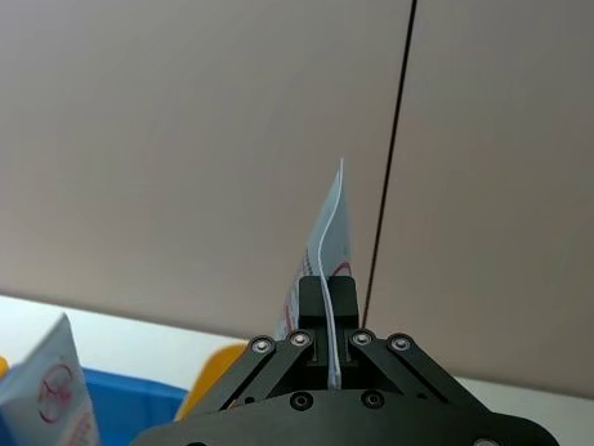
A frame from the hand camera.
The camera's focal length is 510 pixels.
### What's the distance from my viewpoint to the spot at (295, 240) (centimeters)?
52.5cm, roughly.

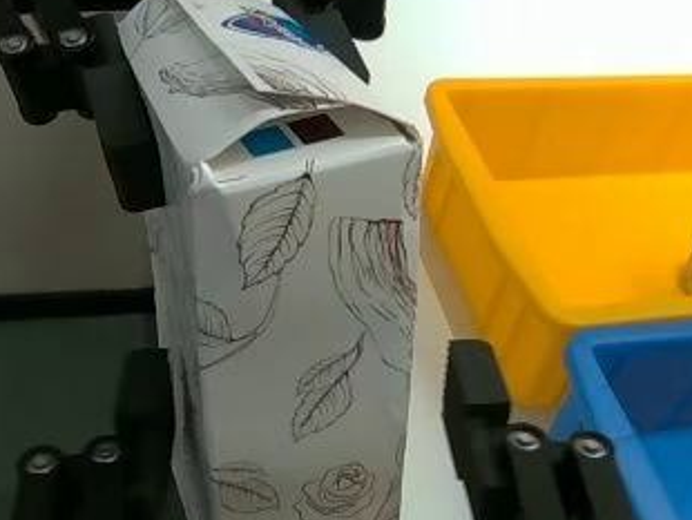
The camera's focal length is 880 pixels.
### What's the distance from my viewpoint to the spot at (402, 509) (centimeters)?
38.9cm, roughly.

